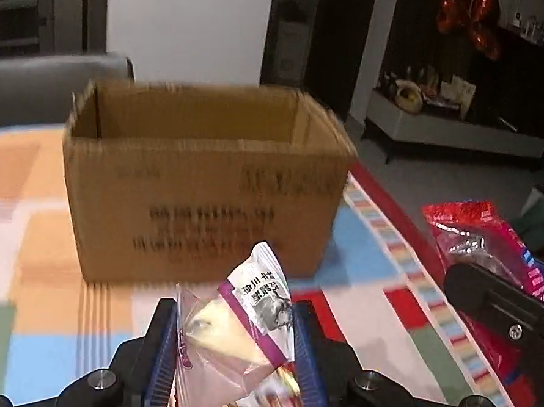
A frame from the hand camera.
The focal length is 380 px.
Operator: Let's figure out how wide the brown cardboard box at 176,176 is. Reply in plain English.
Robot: It's about 224 millimeters across.
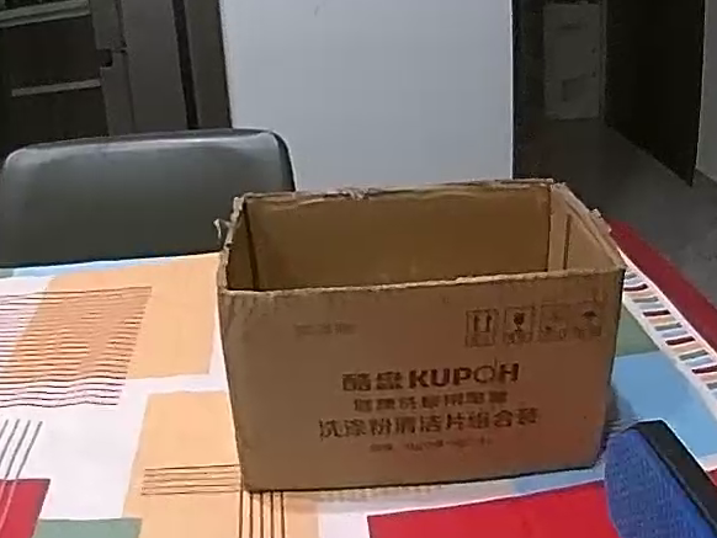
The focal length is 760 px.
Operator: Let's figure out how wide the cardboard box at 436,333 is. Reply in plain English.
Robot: It's about 226 millimeters across.
